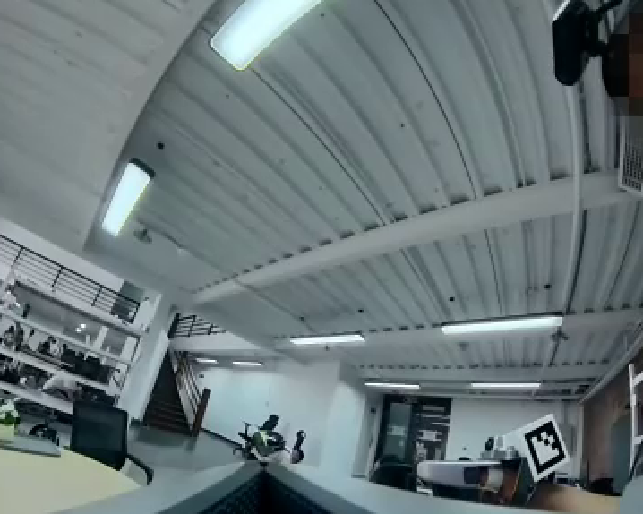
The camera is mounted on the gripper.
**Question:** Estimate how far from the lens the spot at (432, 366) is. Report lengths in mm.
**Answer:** 5071 mm.

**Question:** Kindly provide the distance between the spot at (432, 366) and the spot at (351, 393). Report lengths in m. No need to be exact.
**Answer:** 1.74 m.

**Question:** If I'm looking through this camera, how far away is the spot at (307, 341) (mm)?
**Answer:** 3789 mm.

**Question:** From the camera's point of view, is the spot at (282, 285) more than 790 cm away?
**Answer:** No.

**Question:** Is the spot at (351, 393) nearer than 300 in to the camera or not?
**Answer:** Yes.

